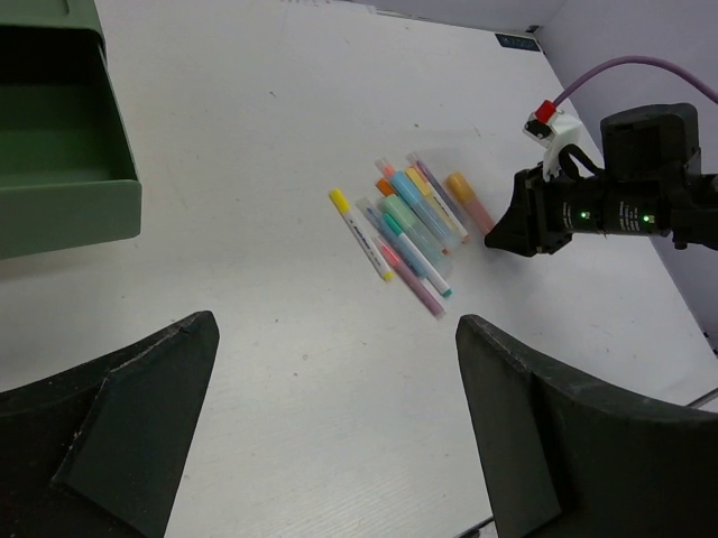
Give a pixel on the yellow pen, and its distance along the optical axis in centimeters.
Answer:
(359, 232), 50.5 centimeters

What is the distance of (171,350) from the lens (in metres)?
0.114

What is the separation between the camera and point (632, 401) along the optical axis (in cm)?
7.3

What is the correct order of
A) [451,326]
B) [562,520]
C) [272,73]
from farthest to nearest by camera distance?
1. [272,73]
2. [451,326]
3. [562,520]

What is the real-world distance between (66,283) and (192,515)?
0.220m

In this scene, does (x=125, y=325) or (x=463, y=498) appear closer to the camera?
(x=125, y=325)

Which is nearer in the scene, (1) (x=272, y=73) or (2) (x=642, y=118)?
(2) (x=642, y=118)

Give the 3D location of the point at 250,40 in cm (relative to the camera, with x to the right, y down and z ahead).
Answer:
(-12.9, -30.1, 56.5)

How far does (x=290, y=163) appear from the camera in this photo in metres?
0.514

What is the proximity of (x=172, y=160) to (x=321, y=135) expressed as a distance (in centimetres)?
18.4

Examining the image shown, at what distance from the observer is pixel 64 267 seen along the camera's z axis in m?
0.378

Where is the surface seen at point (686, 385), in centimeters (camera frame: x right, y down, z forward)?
(48.5, 16.2, 62.9)

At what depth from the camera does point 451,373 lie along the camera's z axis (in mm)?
487

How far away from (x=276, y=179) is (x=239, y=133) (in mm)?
69

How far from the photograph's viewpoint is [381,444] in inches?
16.77

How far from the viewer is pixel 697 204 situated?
37.4cm

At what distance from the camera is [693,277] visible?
0.739m

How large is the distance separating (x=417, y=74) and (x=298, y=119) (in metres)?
0.237
